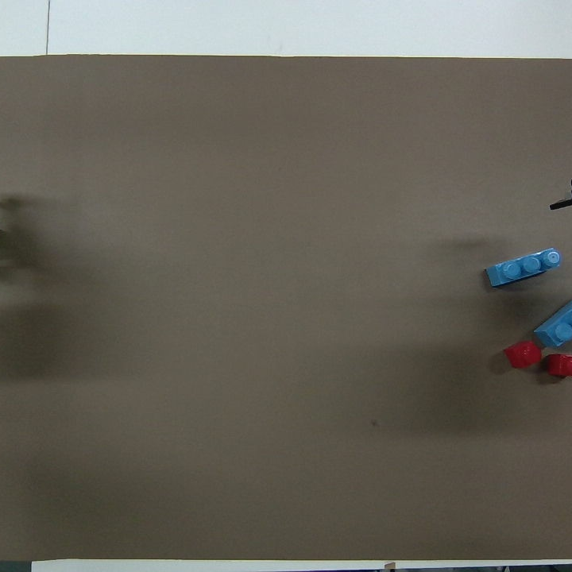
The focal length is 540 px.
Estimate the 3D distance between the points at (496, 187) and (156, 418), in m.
0.65
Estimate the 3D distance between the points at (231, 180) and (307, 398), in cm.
36.7
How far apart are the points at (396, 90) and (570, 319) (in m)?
0.45
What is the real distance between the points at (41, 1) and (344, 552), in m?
1.01
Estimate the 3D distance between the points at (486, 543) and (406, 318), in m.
0.35
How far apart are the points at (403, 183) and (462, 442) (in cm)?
41.5
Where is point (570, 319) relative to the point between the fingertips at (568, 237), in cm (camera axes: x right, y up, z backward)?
4.8, -11.5, -8.4
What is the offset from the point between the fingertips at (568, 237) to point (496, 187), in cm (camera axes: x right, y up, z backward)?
-3.2, 9.5, -15.6
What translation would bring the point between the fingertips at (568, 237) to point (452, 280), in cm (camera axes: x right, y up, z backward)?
-10.8, -5.5, -14.0
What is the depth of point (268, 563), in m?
0.81
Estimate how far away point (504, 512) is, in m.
0.81
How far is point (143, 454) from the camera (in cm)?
83.5
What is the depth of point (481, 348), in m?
0.85
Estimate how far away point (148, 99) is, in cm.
89.2
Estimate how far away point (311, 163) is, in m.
0.88
